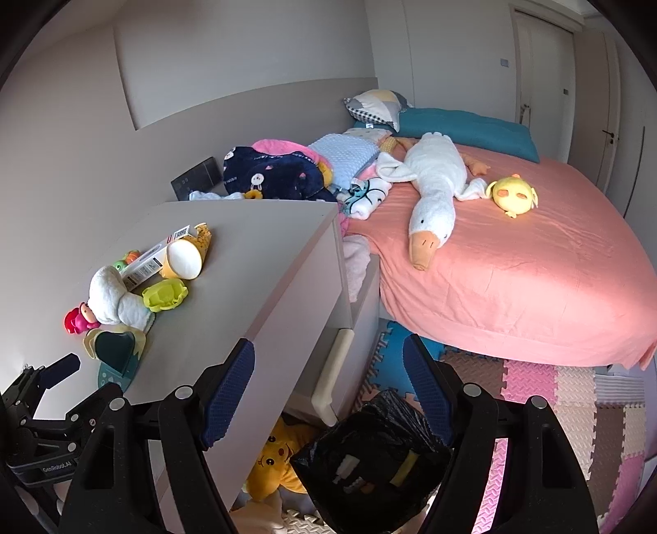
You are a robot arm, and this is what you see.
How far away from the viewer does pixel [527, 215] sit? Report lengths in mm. ~751 mm
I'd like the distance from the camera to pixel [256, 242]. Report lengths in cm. ~32.5 cm
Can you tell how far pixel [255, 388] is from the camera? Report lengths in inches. ~9.6 in
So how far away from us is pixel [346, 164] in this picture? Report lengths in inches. ~32.6 in
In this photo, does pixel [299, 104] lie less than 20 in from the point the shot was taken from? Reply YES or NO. NO
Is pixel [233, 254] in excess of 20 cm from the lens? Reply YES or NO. YES
